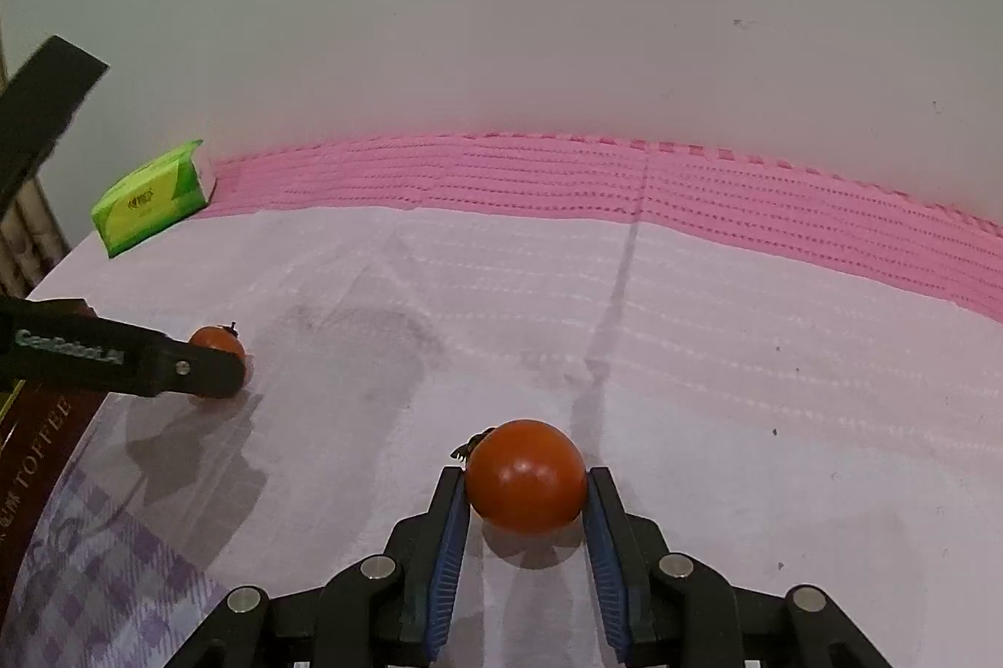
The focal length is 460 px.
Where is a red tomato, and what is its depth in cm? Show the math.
Pixel: (525, 473)
Edge pixels: (465, 477), (585, 477)
Span in pixels = 585 - 465 = 120 px
Physical span ≈ 3.0 cm
Distance = focal length * physical span / span in pixels = 460 * 3.0 / 120 = 11.5 cm
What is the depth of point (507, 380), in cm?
17.6
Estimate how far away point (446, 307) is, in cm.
21.1
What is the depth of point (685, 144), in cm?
33.8
